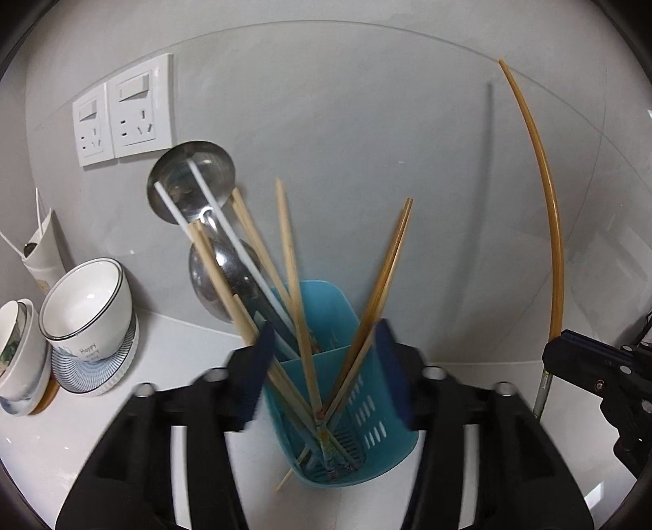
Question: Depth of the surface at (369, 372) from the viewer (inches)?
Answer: 6.9

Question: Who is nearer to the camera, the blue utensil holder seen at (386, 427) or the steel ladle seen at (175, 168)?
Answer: steel ladle

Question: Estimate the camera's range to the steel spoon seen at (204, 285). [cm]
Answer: 15.1

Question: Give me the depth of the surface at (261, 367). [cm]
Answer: 9.3

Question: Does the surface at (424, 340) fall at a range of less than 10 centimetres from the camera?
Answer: No

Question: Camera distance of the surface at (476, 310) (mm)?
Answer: 233

